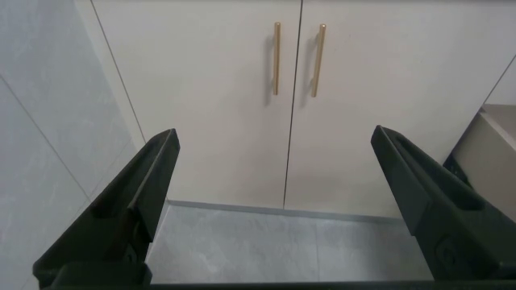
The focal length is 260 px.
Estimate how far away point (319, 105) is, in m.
0.585
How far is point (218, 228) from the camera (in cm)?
93.1
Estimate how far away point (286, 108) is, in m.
0.598
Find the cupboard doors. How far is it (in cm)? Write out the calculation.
Position in the image: (298, 113)
Endpoints: (295, 96), (475, 112)
Span in the image = sqrt((475 - 295)**2 + (112 - 96)**2) = 181 px
Real span ~ 39.3 cm
Distance from the camera = focal length * real span / span in the image = 260 * 39.3 / 181 = 56.5 cm
